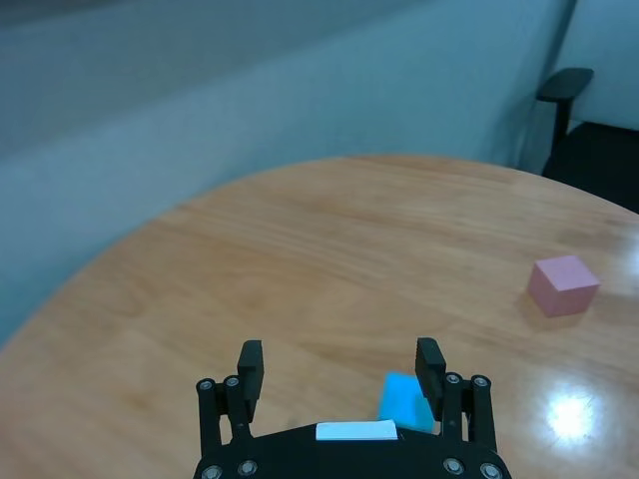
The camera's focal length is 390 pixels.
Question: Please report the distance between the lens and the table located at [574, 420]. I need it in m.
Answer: Estimated at 0.229 meters.

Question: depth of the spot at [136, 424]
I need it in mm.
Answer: 263 millimeters from the camera.

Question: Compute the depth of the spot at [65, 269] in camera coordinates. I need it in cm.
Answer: 41.0 centimeters or so.

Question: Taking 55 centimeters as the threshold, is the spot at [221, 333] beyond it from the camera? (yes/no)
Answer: No.

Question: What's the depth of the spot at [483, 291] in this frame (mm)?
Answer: I'd estimate 311 millimeters.

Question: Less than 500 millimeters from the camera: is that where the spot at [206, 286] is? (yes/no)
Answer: Yes.

